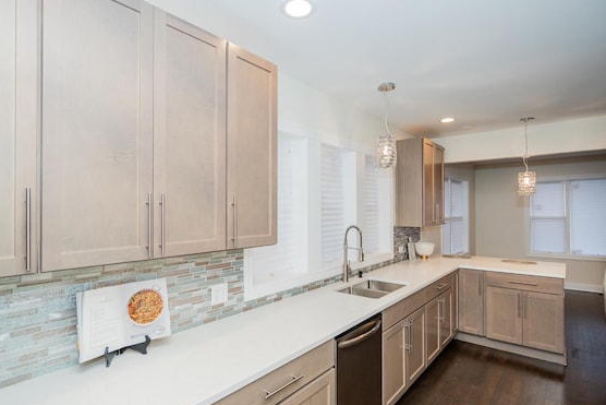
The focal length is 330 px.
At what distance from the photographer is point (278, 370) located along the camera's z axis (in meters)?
1.44

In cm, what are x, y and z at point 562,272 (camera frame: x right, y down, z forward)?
(266, 72, 345)

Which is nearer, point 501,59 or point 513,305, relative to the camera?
point 501,59

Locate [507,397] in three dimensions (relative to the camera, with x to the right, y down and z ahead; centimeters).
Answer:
(169, 161, 275)

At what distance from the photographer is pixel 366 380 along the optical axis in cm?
205

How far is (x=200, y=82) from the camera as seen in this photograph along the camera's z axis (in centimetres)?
146

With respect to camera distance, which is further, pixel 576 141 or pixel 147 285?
pixel 576 141

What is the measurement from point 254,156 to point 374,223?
2.40m

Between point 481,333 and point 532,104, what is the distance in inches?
96.4

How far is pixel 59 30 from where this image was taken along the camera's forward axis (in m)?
1.03

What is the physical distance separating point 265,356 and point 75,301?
84 cm

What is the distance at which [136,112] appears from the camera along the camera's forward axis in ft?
4.02

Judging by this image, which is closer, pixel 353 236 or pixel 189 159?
pixel 189 159

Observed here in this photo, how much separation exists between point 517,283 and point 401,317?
1.78m

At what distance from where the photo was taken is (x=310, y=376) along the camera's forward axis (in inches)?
63.6

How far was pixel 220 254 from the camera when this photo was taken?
76.5 inches

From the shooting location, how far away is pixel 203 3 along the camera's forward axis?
1.66 m

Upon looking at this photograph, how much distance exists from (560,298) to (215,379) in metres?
3.50

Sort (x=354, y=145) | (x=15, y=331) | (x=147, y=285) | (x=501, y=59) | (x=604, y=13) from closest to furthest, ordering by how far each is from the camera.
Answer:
1. (x=15, y=331)
2. (x=147, y=285)
3. (x=604, y=13)
4. (x=501, y=59)
5. (x=354, y=145)

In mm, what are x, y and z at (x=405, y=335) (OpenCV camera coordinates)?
(799, 1037, 2570)

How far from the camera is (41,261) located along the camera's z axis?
0.97 m

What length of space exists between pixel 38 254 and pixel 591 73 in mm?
3574

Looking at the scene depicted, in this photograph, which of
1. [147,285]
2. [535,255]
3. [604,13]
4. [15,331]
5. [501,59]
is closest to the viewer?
[15,331]
